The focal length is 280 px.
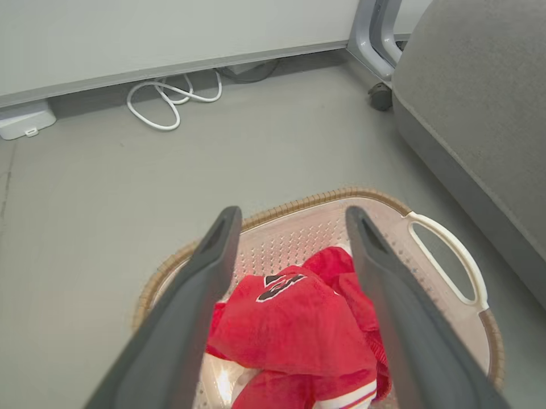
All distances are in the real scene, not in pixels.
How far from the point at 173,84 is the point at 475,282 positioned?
25.67 inches

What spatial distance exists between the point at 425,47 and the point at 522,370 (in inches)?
19.27

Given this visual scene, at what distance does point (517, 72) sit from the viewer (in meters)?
0.279

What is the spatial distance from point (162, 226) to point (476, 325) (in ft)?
1.393

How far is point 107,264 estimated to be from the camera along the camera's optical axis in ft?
1.366

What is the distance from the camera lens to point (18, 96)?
1.606ft

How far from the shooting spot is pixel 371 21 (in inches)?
24.59

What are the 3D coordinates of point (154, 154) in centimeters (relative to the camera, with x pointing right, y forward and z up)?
(-21.5, 52.7, 9.3)

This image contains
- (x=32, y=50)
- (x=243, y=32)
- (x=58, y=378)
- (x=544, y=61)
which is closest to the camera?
(x=544, y=61)

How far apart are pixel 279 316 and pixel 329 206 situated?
129 mm

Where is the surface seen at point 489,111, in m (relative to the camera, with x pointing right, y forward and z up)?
(0.277, 0.319, 0.119)

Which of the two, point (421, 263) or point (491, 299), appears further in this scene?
point (491, 299)

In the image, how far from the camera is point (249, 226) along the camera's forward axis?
0.929 ft

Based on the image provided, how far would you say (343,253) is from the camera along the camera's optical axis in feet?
1.205

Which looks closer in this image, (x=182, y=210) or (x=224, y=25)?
(x=182, y=210)

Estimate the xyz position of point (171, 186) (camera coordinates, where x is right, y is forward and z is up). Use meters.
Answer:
(-0.171, 0.492, 0.032)

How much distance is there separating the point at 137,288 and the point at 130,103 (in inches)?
15.37

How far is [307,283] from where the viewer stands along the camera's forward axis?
25.2cm

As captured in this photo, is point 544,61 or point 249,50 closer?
point 544,61

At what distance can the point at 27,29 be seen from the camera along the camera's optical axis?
1.374ft

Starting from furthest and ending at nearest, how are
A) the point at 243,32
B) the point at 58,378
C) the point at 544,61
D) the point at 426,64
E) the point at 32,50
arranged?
the point at 243,32 → the point at 32,50 → the point at 426,64 → the point at 58,378 → the point at 544,61

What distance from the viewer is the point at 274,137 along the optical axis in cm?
56.5

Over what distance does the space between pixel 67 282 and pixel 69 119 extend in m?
0.340
